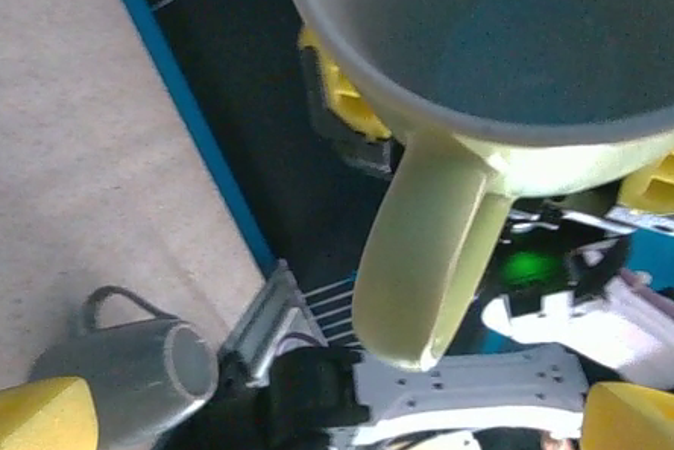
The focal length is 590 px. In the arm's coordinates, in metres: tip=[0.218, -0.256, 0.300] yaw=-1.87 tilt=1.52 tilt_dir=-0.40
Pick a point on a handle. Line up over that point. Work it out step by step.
Handle: at (427, 250)
Where the gripper would land: (335, 412)
Error right in the image ≈ -0.016 m (measured parallel to the ground, though from here the point appears right of the landing spot)
Error up in the image ≈ 0.009 m
Image right, in the arm's axes = (cos(yaw), sin(yaw)) = (cos(-1.87), sin(-1.87)) = (-0.295, -0.956)
Image up, in the arm's axes = (-sin(yaw), cos(yaw)) = (0.956, -0.295)
Move = error right * image right + error up * image up = -0.016 * (-0.295, -0.956) + 0.009 * (0.956, -0.295) = (0.013, 0.013) m
New position = tip + move = (0.218, -0.256) + (0.013, 0.013) = (0.231, -0.243) m
Length of the move = sqrt(0.013^2 + 0.013^2) = 0.018 m
Lined up already (within 0.02 m)? 0.018 < 0.02, so yes
